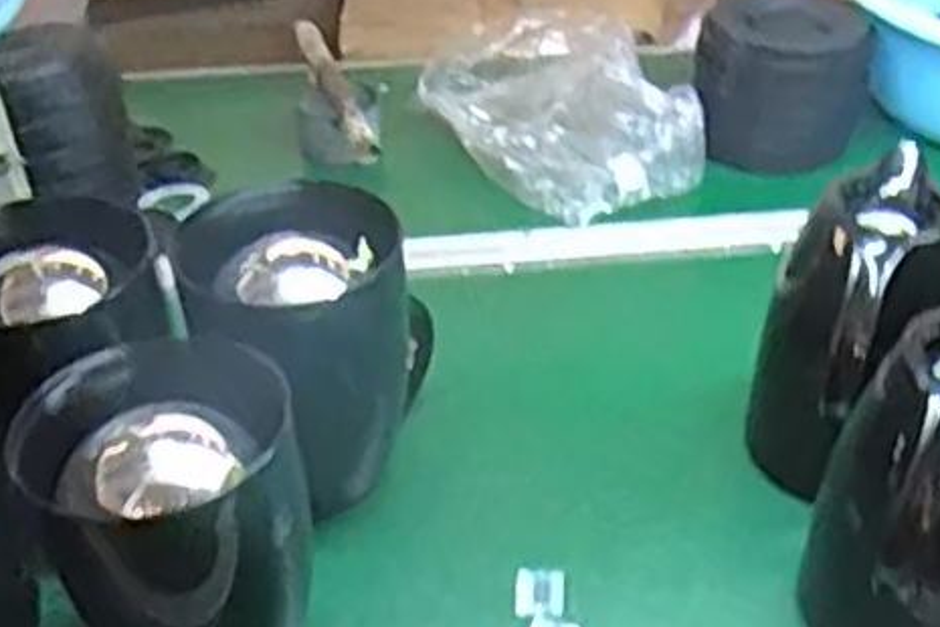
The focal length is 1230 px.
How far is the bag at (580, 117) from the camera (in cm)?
113.7
